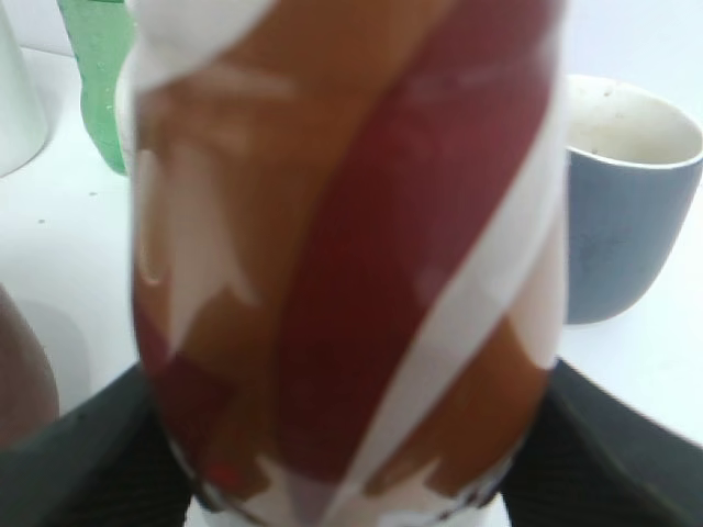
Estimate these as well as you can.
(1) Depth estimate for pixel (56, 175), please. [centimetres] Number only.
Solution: 29.5
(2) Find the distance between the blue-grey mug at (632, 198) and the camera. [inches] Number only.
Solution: 7.5
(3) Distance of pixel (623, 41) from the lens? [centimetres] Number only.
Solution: 30.2
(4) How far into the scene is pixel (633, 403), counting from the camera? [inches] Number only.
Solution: 8.3
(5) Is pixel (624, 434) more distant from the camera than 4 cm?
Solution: Yes.
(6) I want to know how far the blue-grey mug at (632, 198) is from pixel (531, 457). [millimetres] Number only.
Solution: 133
